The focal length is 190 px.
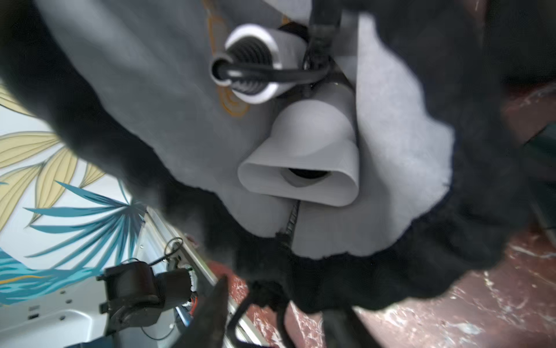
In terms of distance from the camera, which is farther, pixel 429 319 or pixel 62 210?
pixel 62 210

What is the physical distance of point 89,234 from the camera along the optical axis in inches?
20.67

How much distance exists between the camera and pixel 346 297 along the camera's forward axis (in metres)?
0.070

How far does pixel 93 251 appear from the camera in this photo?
0.544m

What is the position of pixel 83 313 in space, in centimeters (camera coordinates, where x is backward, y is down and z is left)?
(-25.4, 17.3, 24.7)

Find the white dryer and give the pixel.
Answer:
(301,156)

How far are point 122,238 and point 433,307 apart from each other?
730mm

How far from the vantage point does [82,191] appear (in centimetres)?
48.6

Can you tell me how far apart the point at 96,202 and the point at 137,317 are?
1.188 ft

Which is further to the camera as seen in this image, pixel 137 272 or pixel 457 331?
pixel 137 272

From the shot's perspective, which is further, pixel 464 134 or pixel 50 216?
pixel 50 216

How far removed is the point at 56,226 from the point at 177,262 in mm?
313

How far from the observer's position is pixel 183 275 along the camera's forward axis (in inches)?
14.84

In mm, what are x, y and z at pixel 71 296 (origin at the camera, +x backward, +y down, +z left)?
(-261, 156, 270)

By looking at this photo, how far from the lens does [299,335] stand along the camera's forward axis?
0.251m

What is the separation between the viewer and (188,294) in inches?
14.63

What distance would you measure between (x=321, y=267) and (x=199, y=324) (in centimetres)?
4.7

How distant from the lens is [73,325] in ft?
0.819
